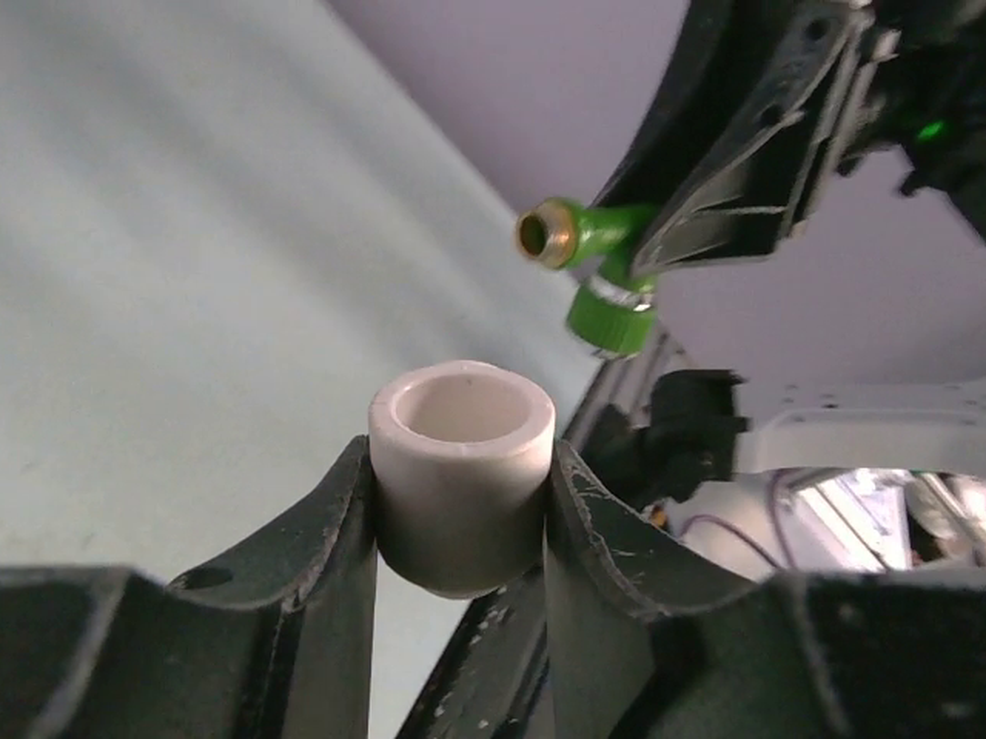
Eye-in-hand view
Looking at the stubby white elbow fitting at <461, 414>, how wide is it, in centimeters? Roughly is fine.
3 centimeters
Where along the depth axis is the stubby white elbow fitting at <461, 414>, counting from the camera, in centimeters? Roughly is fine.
13 centimeters
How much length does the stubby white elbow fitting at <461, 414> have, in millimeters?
45 millimeters
